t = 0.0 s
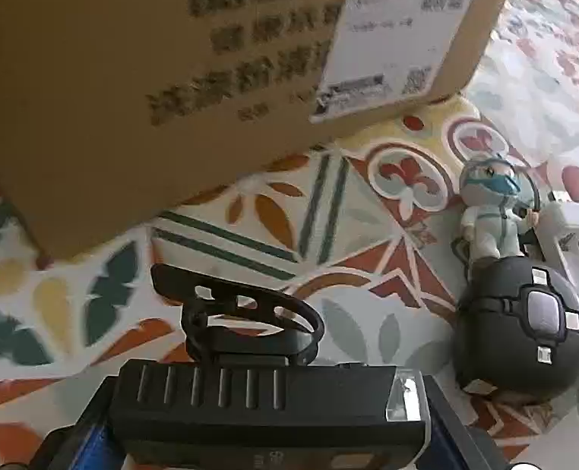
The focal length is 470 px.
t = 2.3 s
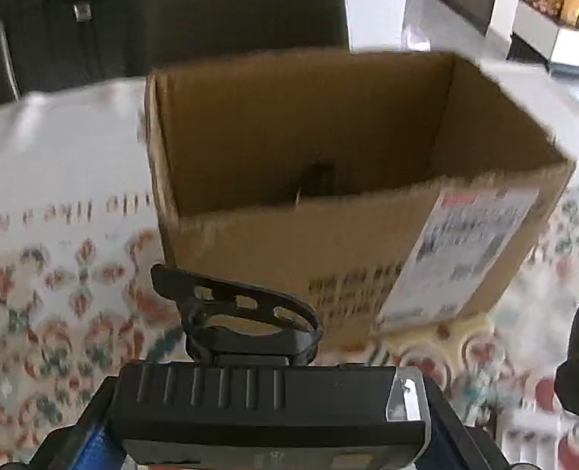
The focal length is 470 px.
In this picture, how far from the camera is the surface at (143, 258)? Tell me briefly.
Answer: Depth: 38.1 centimetres.
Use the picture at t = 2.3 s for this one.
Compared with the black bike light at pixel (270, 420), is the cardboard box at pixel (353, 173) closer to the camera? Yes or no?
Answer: No.
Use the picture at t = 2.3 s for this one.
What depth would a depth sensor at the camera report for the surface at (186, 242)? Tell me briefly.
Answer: Roughly 20.5 centimetres from the viewpoint.
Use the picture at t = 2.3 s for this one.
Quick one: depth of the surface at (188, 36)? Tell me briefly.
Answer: The camera is 72.7 centimetres from the surface at (188, 36).
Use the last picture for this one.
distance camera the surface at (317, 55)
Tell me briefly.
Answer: The surface at (317, 55) sits about 31.0 centimetres away.
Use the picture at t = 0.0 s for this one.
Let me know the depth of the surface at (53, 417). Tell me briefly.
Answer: The camera is 13.4 centimetres from the surface at (53, 417).
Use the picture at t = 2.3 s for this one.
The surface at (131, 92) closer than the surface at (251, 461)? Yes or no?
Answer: No.
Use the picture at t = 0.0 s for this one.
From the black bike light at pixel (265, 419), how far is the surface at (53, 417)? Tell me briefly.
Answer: They're about 8.8 centimetres apart.
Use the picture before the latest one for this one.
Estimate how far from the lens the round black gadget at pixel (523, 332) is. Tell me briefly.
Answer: About 13.8 centimetres from the camera.
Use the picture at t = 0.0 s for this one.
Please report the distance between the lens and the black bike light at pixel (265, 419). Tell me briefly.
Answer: Approximately 9.4 centimetres.
